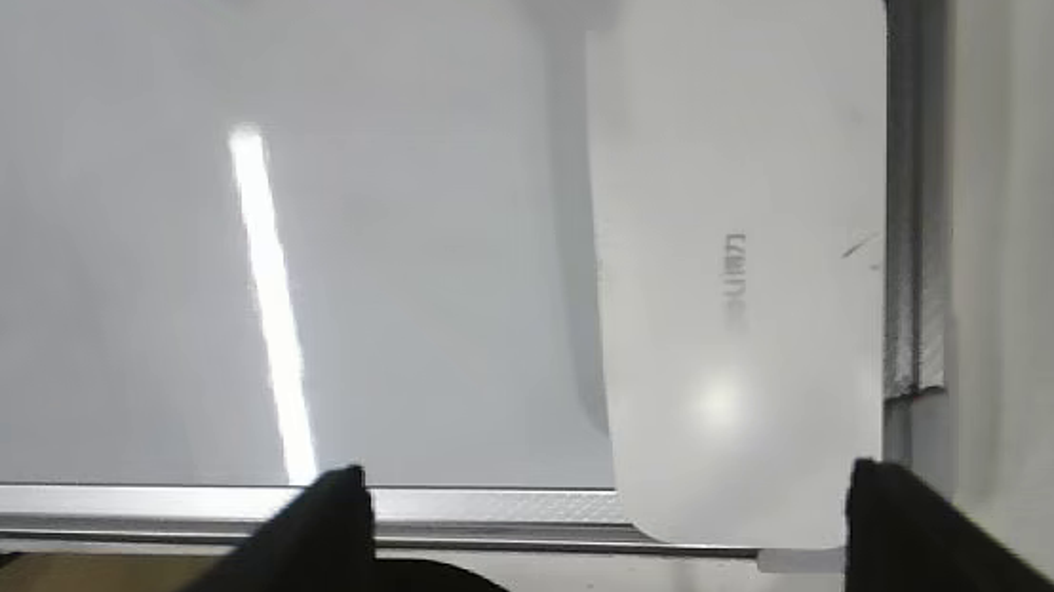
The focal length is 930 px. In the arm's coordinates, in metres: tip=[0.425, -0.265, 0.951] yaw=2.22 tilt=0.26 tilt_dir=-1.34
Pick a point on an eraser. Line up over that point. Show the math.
Eraser: at (742, 252)
Where the gripper would land: (693, 322)
Gap right in the picture ~ 0.009 m
Gap up in the picture ~ 0.016 m
Picture right, in the arm's axes = (cos(yaw), sin(yaw)) = (cos(2.22), sin(2.22)) = (-0.605, 0.797)
Picture up, in the arm's axes = (-sin(yaw), cos(yaw)) = (-0.797, -0.605)
Move = gap right * picture right + gap up * picture up = 0.009 * (-0.605, 0.797) + 0.016 * (-0.797, -0.605) = (-0.018, -0.003) m
New position = tip + move = (0.425, -0.265) + (-0.018, -0.003) = (0.407, -0.268) m
Length of the move = sqrt((-0.018)**2 + (-0.003)**2) = 0.018 m
Already lined up (within 0.02 m)? 0.018 < 0.02, so yes
